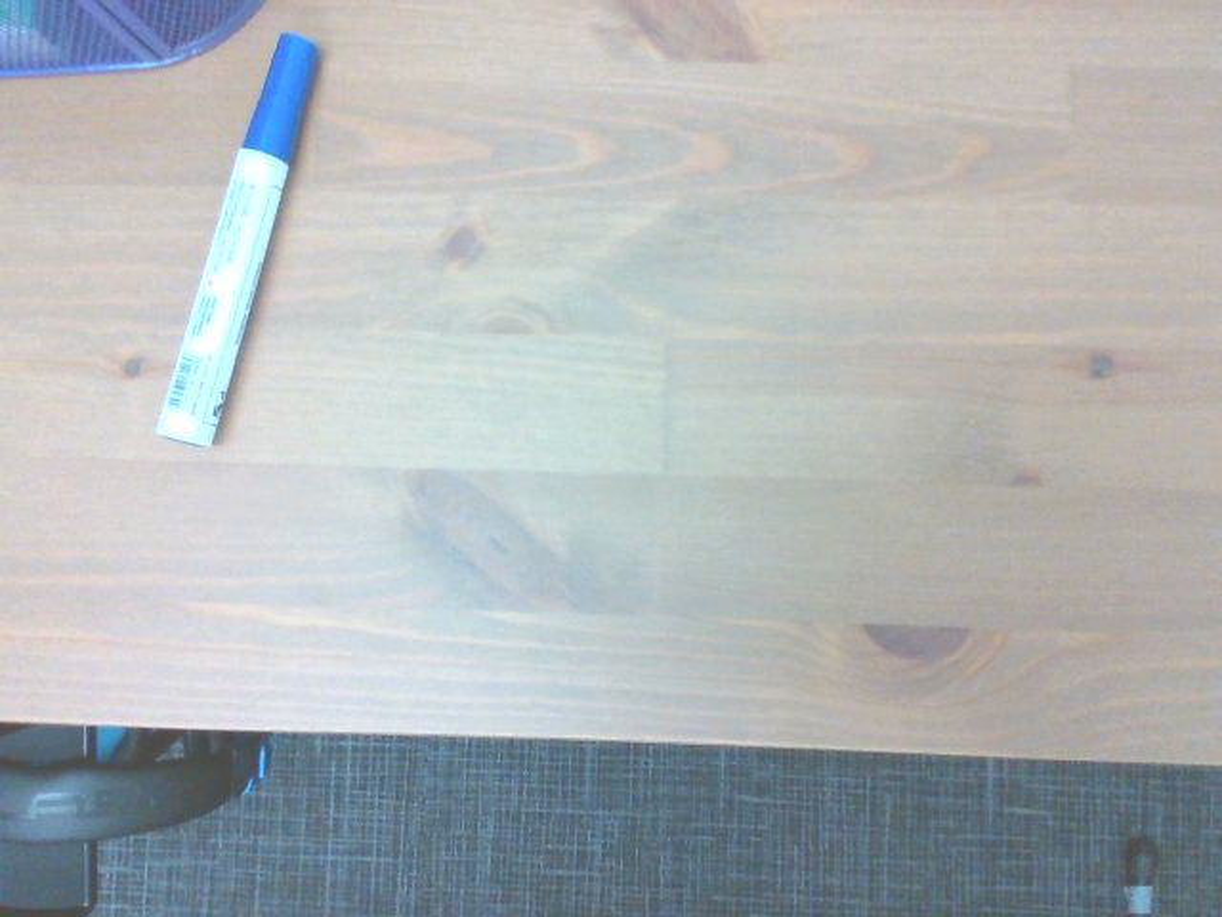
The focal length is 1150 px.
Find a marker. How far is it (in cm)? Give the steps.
Location: (193, 409)
Opposite edges: (182, 442), (302, 39)
Size in pixels = √((302 − 182)² + (442 − 39)²) = 420 px
True size ≈ 13.8 cm
Distance = focal length × true size / size in pixels = 1150 × 13.8 / 420 = 37.8 cm
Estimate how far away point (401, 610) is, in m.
0.386
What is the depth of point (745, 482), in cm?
38.4
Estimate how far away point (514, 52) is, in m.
0.392
